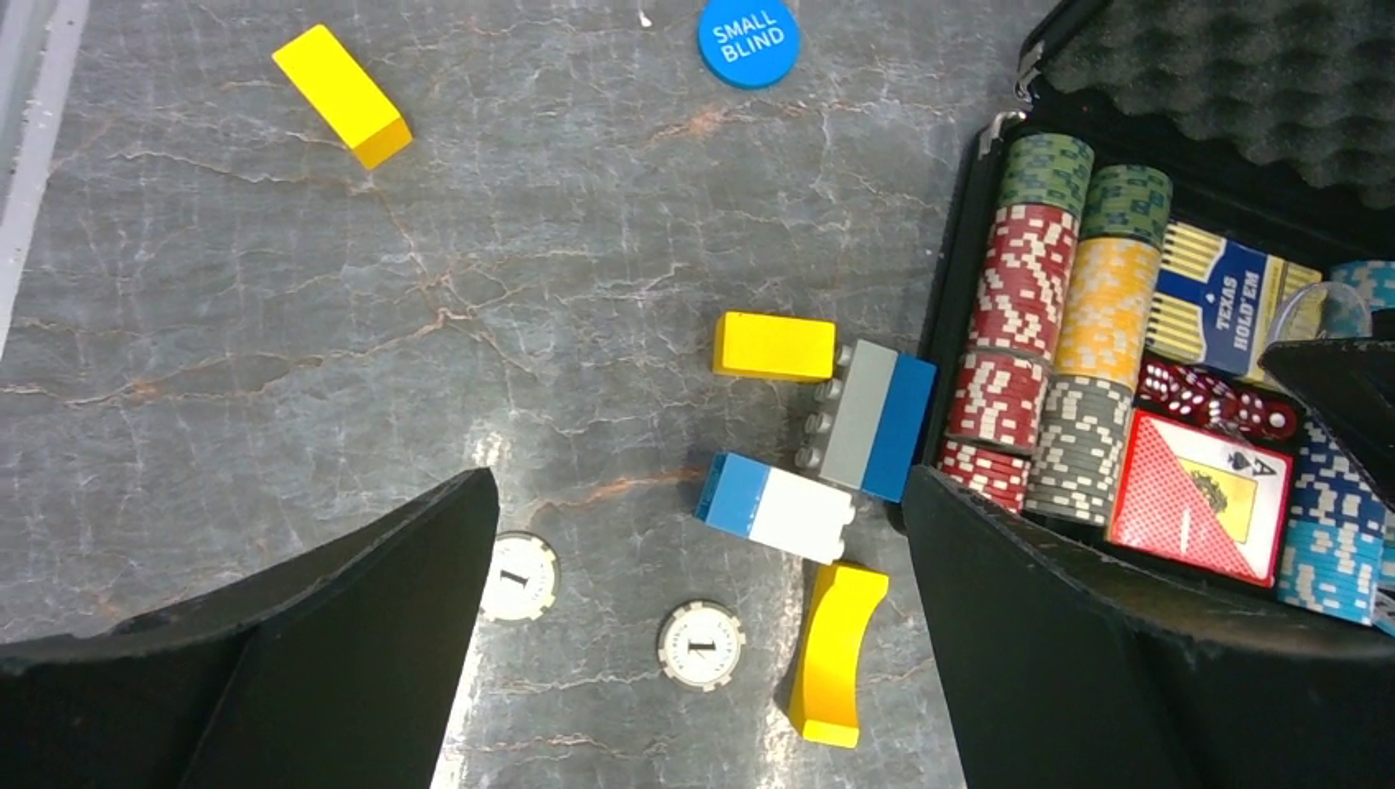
Q1. How wide does the hand have to open to take the grey block at (x=839, y=428)?
A1. Roughly 1 in.

Q2. What is the true 3D distance from the blue SMALL BLIND button at (x=747, y=32) to the grey block at (x=839, y=428)?
A2. roughly 8 in

Q3. At what distance from the camera does the grey block at (x=839, y=428) appear?
A3. Roughly 12 in.

